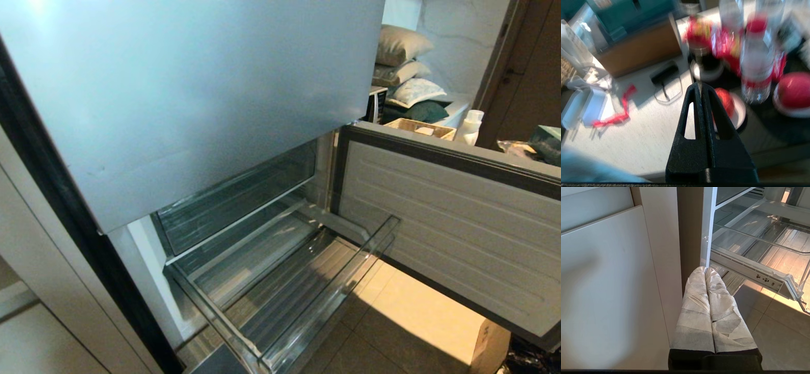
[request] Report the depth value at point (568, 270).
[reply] approx. 0.163 m
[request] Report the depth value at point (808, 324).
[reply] approx. 1.131 m
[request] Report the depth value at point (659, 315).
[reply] approx. 0.334 m
